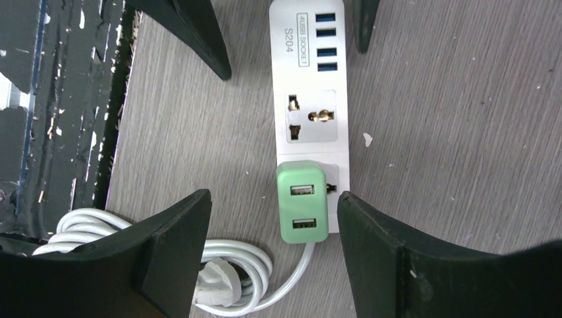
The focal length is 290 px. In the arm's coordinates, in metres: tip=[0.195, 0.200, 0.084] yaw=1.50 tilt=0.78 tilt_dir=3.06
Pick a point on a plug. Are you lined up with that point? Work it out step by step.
Plug: pixel (301, 177)
Spot straight below the gripper: (272, 176)
Gap right in the image ≈ 0.018 m
Gap up in the image ≈ 0.007 m
Image right, in the arm's axes = (cos(yaw), sin(yaw)) = (cos(1.50), sin(1.50)) = (0.071, 0.997)
Image up, in the arm's axes = (-sin(yaw), cos(yaw)) = (-0.997, 0.071)
Move = gap right · image right + gap up · image up = 0.018 · (0.071, 0.997) + 0.007 · (-0.997, 0.071) = (-0.006, 0.018) m
Goal = tip + move = (0.195, 0.200) + (-0.006, 0.018) = (0.189, 0.218) m
Length of the move = √((-0.006)² + 0.018²) = 0.019 m
Lined up (within 0.02 m)? 0.019 < 0.02, so yes
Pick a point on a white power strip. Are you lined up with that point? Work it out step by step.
White power strip: pixel (307, 22)
Spot straight below the gripper: (272, 176)
Gap right in the image ≈ 0.023 m
Gap up in the image ≈ 0.105 m
Image right, in the arm's axes = (cos(yaw), sin(yaw)) = (cos(1.50), sin(1.50)) = (0.071, 0.997)
Image up, in the arm's axes = (-sin(yaw), cos(yaw)) = (-0.997, 0.071)
Move = gap right · image right + gap up · image up = 0.023 · (0.071, 0.997) + 0.105 · (-0.997, 0.071) = (-0.103, 0.030) m
Goal = tip + move = (0.195, 0.200) + (-0.103, 0.030) = (0.092, 0.230) m
Length of the move = √((-0.103)² + 0.030²) = 0.107 m
Lined up (within 0.02 m)? 0.107 ≥ 0.02, so no
